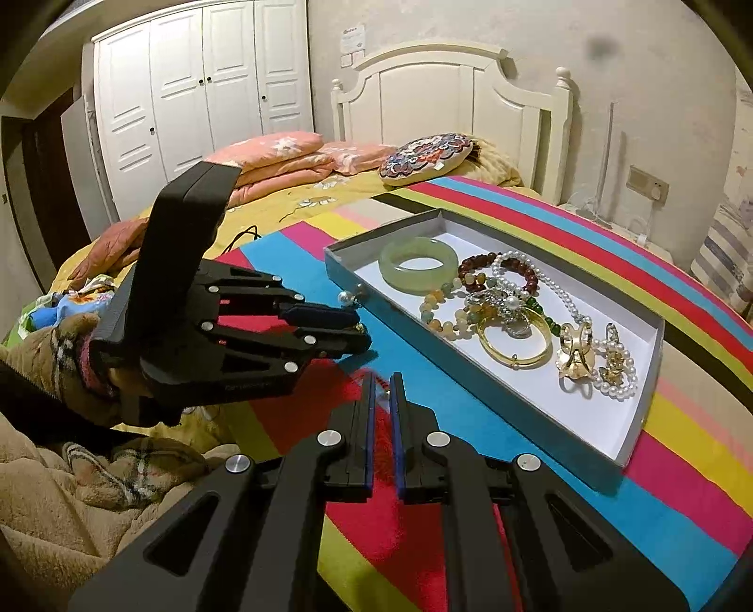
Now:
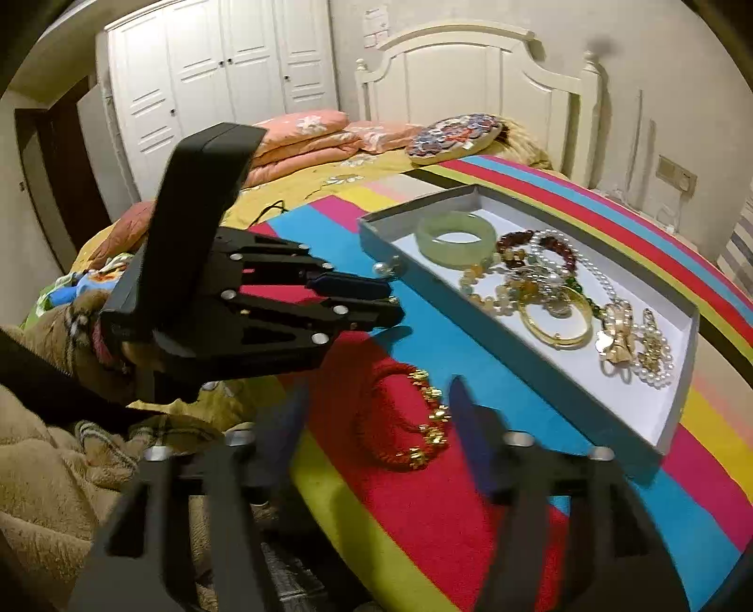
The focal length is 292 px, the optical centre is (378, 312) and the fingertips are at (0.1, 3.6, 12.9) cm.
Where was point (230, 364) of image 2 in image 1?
[211, 390]
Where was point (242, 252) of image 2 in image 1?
[219, 284]
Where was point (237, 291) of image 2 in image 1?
[215, 323]
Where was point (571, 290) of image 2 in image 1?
[530, 311]
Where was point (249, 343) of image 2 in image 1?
[228, 371]
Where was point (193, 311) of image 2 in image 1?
[175, 341]
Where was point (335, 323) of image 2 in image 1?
[306, 352]
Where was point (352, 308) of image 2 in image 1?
[321, 338]
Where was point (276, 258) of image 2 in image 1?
[251, 290]
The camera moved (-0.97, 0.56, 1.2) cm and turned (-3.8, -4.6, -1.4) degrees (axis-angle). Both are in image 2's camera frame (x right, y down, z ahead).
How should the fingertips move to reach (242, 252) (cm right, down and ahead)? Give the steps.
Same point in image 1: (219, 284)
Lens distortion: too large to triangulate
Depth ≈ 17.5 cm
Right of the camera ≈ -9.1 cm
Down from the camera ≈ -4.0 cm
Offset = (right, down, depth) − fingertips = (-9.1, -4.0, 17.5) − (0.1, 3.6, 12.9) = (-9.2, -7.6, 4.6) cm
Between the fingers? no
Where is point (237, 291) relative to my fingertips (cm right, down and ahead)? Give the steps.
Same point in image 1: (215, 323)
Lens distortion: too large to triangulate
Depth ≈ 14.0 cm
Right of the camera ≈ -7.4 cm
Down from the camera ≈ -1.1 cm
Offset = (right, down, depth) − fingertips = (-7.4, -1.1, 14.0) − (0.1, 3.6, 12.9) = (-7.5, -4.7, 1.1) cm
Between the fingers? no
